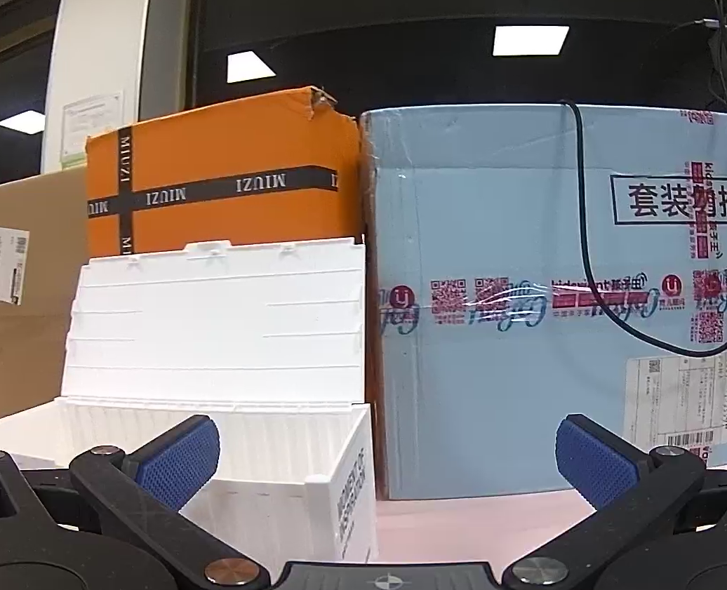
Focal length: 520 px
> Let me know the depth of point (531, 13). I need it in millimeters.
3028 millimeters.
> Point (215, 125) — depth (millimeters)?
339 millimeters.
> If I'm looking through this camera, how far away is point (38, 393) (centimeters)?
46 centimeters.
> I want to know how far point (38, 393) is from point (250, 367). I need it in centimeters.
32 centimeters.
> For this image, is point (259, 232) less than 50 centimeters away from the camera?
Yep.
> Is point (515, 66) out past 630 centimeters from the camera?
Nope.
